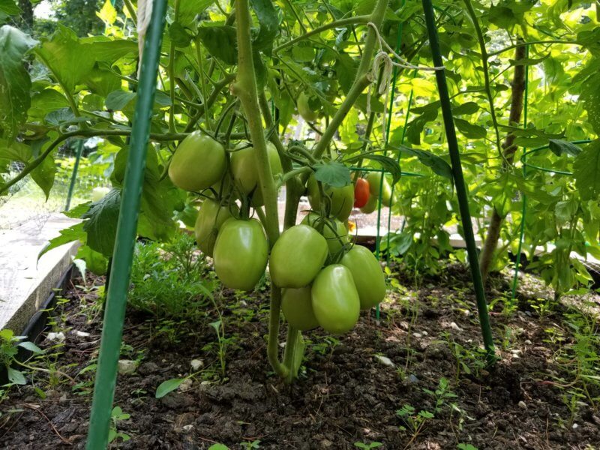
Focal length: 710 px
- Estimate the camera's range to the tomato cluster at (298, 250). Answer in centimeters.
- Roughly 71.8 cm from the viewpoint.
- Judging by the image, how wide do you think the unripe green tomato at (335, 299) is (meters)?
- Around 0.047 m, I'd say.
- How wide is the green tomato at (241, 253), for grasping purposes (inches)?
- I'd say 2.2 in.
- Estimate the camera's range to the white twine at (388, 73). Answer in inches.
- It's roughly 27.8 in from the lens.
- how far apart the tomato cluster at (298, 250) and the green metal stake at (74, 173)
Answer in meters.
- My estimate is 1.376 m.
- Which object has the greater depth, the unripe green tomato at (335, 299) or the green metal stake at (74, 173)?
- My answer is the green metal stake.
